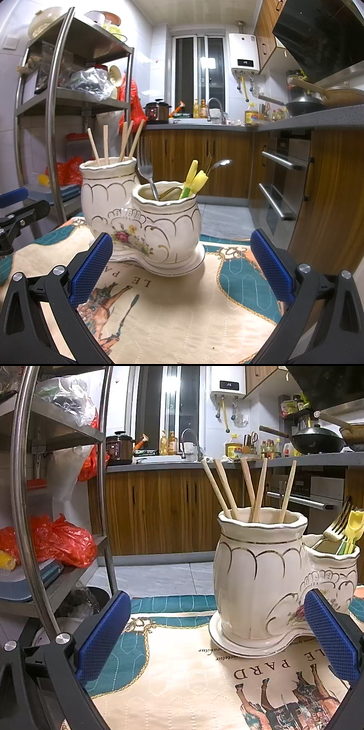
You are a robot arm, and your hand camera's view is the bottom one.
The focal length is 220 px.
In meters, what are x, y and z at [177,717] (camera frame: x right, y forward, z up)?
(-0.011, 0.146, -0.148)

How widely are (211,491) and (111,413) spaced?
48.91 inches

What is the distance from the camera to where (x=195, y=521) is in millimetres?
1643

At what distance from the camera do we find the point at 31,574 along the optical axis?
36.3cm

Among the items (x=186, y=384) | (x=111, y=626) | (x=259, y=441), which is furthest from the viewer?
(x=186, y=384)

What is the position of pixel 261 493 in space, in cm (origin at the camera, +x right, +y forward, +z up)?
(8.3, 21.3, 5.8)

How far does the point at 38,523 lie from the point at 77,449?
42.4 cm

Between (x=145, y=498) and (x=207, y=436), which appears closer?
(x=145, y=498)

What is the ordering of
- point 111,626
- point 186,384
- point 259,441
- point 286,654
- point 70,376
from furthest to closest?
point 186,384, point 259,441, point 70,376, point 286,654, point 111,626

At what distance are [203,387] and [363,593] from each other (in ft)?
7.908

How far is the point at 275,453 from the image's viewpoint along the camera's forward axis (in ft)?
5.305

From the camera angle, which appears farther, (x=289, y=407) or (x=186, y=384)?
(x=186, y=384)

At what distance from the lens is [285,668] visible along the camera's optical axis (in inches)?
7.31

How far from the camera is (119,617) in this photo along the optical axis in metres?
0.099

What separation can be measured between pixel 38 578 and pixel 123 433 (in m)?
1.589

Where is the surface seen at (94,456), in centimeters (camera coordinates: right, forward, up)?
(-58.7, 124.7, 57.6)

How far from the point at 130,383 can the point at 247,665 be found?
2424 mm

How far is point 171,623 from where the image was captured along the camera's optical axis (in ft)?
0.893

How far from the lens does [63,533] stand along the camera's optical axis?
0.601 meters

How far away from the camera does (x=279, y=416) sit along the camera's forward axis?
163.6 cm

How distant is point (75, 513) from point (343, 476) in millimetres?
1480

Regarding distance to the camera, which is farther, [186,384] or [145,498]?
[186,384]

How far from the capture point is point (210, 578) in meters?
1.511
